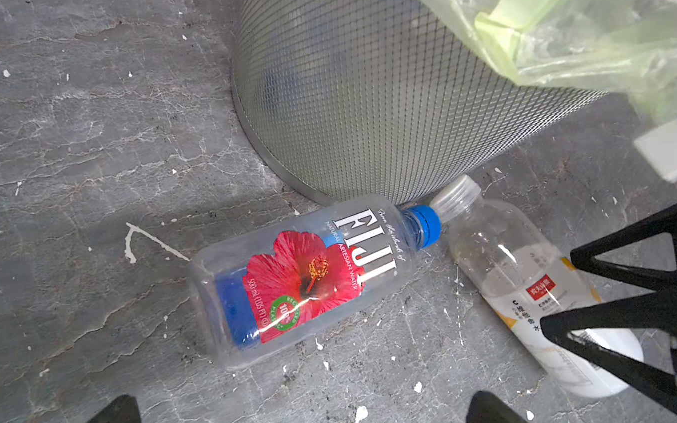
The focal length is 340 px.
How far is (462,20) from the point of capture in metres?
0.109

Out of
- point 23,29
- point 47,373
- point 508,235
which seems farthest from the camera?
point 508,235

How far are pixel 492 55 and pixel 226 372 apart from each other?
0.200m

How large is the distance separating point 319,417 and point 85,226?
0.186m

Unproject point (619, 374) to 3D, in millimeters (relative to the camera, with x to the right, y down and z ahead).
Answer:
(159, 88, 205)

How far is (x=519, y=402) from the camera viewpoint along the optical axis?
0.287 metres

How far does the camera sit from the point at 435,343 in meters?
0.272

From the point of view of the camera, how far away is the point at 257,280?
161 mm

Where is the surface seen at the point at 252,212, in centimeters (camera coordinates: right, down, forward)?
(-6.4, 0.1, 24.3)

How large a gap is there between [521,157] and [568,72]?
33.5cm

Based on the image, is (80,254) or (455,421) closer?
(80,254)

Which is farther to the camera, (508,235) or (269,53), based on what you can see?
(508,235)

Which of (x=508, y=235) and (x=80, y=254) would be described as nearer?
(x=80, y=254)

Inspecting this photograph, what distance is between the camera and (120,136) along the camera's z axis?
220 mm

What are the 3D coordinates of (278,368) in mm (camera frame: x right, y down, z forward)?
(-40, 96, 212)

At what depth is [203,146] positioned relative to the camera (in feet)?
0.804

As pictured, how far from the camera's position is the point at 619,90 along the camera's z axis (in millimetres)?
122

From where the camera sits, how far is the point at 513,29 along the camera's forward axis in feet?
0.361

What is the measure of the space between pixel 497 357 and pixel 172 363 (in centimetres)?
25.7

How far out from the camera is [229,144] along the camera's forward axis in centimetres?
25.5

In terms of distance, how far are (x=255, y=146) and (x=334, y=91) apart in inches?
3.71

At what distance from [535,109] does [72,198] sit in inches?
10.34

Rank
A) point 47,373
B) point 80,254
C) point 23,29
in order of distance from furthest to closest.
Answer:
point 23,29 → point 80,254 → point 47,373
